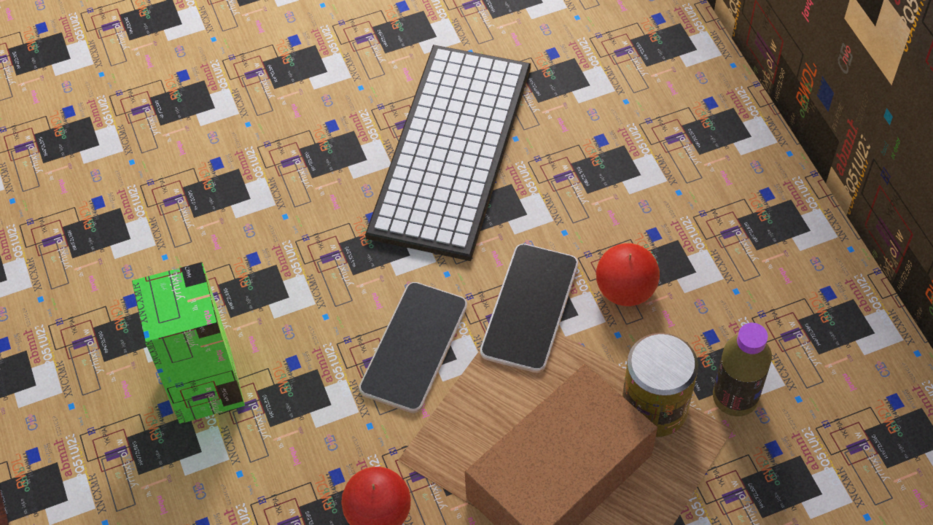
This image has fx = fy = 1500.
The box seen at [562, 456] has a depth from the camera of 1.56 m.
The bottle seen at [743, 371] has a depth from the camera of 1.57 m.
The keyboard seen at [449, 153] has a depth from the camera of 1.83 m.
